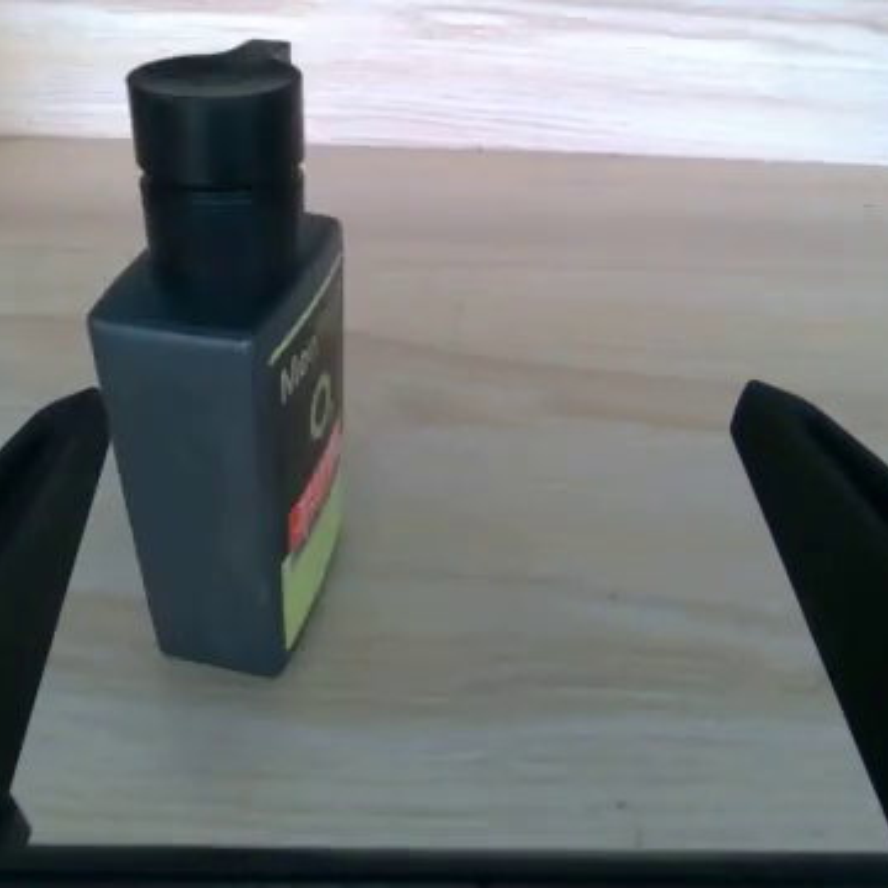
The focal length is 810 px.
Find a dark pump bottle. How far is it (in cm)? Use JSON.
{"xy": [218, 312], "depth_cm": 15.4}
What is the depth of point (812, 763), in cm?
19.5
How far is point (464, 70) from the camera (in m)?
0.48
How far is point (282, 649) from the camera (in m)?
0.20
